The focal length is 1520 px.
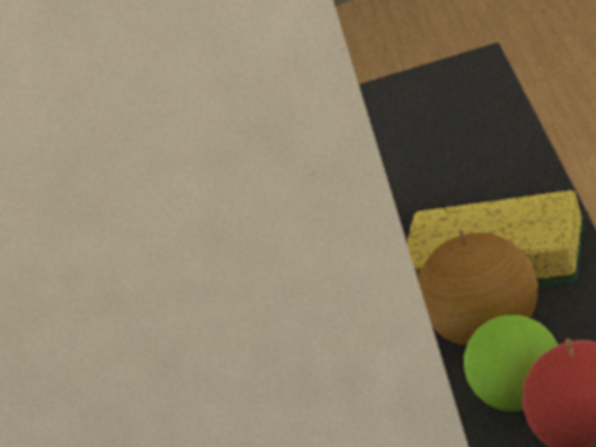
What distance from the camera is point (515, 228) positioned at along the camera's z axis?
1047 mm

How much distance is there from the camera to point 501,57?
1.364 metres

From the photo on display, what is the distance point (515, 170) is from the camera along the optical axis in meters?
1.179

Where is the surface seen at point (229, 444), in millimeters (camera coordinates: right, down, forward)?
(-23, 74, 512)

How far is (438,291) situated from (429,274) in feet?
0.048

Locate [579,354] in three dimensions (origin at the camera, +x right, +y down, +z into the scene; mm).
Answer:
(154, 72, 852)

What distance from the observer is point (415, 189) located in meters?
1.199

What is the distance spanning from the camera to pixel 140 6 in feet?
1.440

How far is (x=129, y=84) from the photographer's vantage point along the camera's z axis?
17.70 inches

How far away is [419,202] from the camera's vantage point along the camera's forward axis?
1179mm

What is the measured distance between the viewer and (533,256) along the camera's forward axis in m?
1.019

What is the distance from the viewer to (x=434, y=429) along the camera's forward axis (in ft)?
1.702

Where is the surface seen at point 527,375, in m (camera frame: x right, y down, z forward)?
(0.128, 0.085, 0.868)
